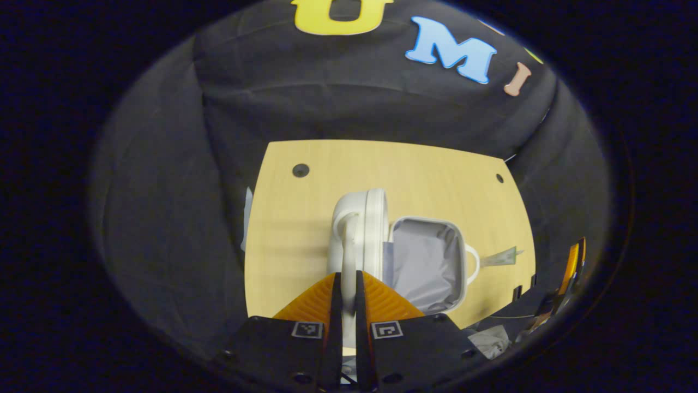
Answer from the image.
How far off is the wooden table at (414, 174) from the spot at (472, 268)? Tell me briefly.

That's roughly 46.0 cm.

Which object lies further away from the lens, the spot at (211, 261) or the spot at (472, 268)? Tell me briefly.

It would be the spot at (211, 261).

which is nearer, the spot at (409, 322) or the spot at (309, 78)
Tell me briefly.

The spot at (409, 322) is closer.

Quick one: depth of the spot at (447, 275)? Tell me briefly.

The depth is 43.1 cm.

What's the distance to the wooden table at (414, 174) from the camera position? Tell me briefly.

It's roughly 62.7 cm from the lens.

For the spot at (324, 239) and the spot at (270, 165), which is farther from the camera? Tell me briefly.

The spot at (270, 165) is deeper.

